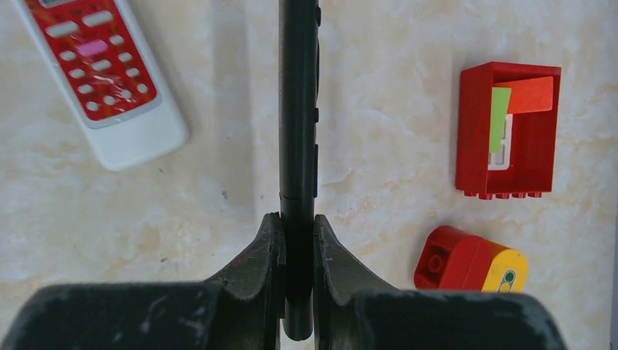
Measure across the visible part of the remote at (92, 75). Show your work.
Actual size: about 5.3 cm
Opposite edges: (62, 91), (148, 48)
Size in the image = sqrt((148 - 62)^2 + (91 - 48)^2) = 96 px
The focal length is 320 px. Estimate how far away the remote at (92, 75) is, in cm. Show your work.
Distance = focal length * actual size / size in the image = 320 * 5.3 / 96 = 17.7 cm
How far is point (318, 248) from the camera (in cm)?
10.0
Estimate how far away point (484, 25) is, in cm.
25.6
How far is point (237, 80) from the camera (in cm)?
21.3
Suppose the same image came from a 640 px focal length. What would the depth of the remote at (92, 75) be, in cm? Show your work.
Distance = focal length * actual size / size in the image = 640 * 5.3 / 96 = 35.3 cm
